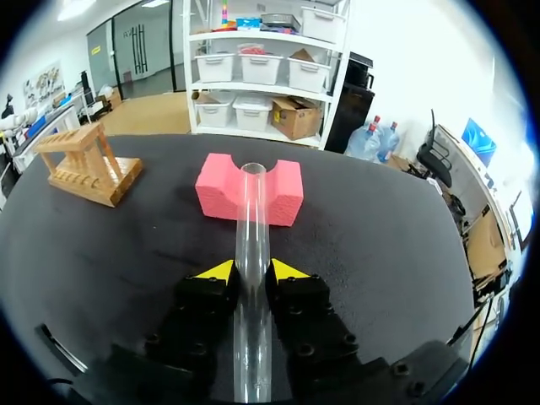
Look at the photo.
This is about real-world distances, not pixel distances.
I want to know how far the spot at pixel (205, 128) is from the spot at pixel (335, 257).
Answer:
Roughly 1.548 m
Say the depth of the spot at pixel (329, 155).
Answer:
Roughly 0.237 m
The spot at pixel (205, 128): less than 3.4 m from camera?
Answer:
Yes
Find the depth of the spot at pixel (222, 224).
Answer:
Roughly 0.152 m
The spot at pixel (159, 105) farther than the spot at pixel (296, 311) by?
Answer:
Roughly 2.234 m
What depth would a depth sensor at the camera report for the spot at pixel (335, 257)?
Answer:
Roughly 0.137 m
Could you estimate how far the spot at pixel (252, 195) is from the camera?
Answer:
Roughly 0.128 m
